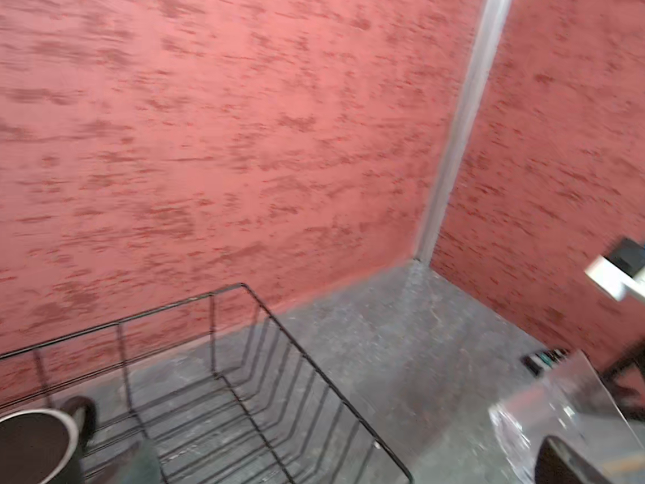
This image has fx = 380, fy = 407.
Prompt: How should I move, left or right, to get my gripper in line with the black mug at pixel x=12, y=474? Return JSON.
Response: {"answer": "left"}

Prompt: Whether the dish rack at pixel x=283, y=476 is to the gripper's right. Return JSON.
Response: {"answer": false}

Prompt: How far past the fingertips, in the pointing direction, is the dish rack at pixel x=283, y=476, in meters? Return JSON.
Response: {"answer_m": 0.223}

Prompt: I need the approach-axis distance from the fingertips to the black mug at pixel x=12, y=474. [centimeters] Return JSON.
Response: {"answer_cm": 12.1}

